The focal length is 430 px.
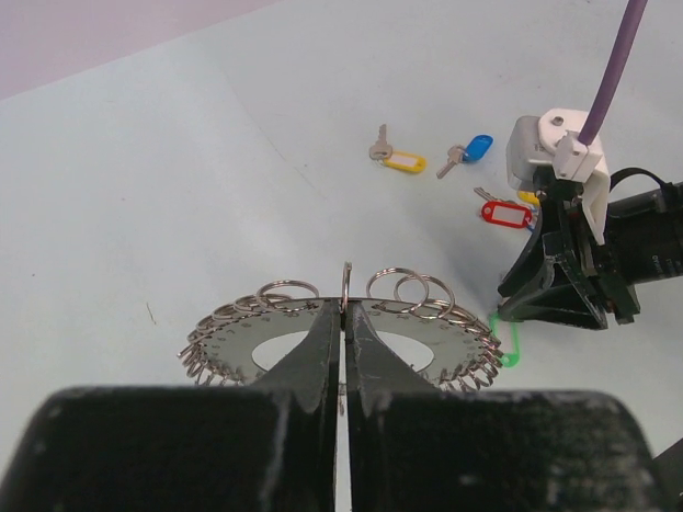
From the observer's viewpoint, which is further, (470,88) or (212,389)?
(470,88)

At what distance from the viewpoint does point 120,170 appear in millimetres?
484

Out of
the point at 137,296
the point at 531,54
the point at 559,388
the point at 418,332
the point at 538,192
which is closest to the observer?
the point at 418,332

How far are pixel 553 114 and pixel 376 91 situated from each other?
327 millimetres

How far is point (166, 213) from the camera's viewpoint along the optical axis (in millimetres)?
453

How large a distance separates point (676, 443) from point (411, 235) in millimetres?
276

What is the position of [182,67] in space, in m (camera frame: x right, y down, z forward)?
(-0.209, -0.247, 0.565)

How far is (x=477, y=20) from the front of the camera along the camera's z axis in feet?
1.929

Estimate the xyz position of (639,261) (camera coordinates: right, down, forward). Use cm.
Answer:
(18.2, 0.3, 25.6)

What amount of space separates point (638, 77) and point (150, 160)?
0.598m

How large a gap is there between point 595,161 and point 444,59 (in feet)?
1.299

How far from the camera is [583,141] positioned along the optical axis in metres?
0.217

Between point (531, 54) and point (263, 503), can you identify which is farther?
point (531, 54)

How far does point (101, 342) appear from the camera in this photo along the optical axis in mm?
386

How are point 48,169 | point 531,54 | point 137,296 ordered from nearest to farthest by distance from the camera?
1. point 137,296
2. point 48,169
3. point 531,54

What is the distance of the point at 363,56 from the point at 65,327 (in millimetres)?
464

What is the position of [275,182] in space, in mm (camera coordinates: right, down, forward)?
(-71, -80, 467)

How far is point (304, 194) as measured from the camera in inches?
18.00

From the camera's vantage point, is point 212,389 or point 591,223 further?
point 591,223

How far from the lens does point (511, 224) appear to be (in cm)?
42.5

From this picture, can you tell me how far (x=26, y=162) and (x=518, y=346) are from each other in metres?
0.563

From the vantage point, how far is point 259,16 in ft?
2.000

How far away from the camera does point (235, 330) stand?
6.73 inches
